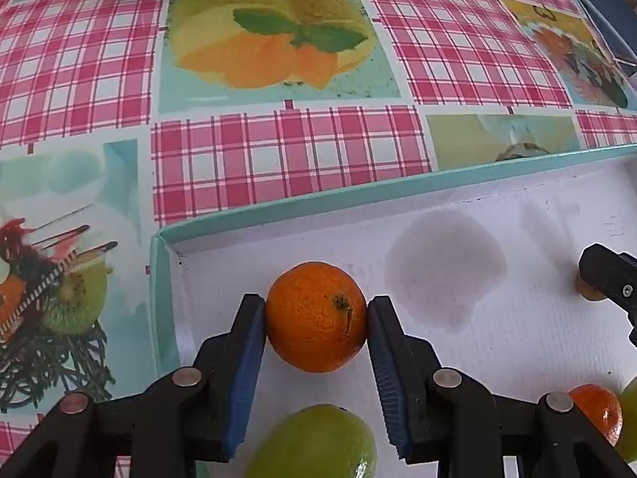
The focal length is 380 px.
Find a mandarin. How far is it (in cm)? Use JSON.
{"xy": [316, 317], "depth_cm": 10.7}
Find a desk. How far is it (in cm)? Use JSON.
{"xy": [69, 66], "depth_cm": 15.8}
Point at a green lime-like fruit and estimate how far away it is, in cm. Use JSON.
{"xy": [310, 473], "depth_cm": 9.1}
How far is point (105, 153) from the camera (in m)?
0.148
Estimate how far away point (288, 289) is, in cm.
11.3
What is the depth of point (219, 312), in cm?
13.5
